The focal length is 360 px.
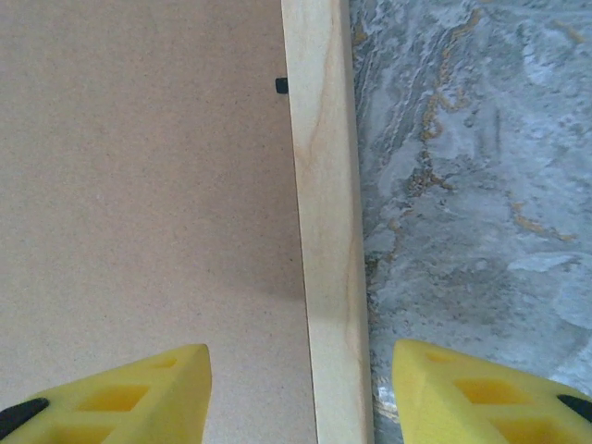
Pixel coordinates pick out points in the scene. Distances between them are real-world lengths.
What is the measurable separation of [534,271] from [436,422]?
0.054m

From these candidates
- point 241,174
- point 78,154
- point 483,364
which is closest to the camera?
point 483,364

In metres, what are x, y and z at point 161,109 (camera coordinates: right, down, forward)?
(-0.047, -0.039, 0.124)

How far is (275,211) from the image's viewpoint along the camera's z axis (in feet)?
0.383

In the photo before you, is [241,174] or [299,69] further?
[241,174]

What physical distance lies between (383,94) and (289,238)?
0.051 m

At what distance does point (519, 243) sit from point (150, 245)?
4.75 inches

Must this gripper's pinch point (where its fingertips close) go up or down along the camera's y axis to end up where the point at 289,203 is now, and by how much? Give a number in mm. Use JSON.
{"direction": "up", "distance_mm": 42}

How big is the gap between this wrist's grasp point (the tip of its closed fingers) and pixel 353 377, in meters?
0.026

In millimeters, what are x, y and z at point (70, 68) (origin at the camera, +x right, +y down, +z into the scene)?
(-84, -57, 133)

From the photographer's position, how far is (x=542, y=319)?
9.8cm

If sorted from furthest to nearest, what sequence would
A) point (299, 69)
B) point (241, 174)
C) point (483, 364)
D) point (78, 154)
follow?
point (78, 154) > point (241, 174) > point (299, 69) > point (483, 364)

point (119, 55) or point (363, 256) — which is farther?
point (119, 55)

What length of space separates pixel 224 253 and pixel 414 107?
7.6cm

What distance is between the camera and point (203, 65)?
11.6cm

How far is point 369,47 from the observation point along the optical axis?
0.101m

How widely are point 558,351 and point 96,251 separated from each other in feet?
0.525

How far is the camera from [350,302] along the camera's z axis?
10.2cm

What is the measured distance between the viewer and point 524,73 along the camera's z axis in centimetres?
9.0

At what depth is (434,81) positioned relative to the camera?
97 millimetres

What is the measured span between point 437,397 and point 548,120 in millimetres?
73

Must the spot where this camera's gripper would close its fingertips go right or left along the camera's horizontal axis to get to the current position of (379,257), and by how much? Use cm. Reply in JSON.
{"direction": "right", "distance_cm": 2.4}

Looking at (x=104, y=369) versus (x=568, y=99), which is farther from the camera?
(x=104, y=369)

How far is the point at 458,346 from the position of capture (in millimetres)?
106

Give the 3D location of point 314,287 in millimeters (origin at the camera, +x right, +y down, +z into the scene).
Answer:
(5, 19, 106)

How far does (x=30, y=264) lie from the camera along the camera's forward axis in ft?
0.519

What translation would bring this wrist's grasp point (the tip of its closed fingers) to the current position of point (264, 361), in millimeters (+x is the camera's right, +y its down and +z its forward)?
(-13, 13, 34)
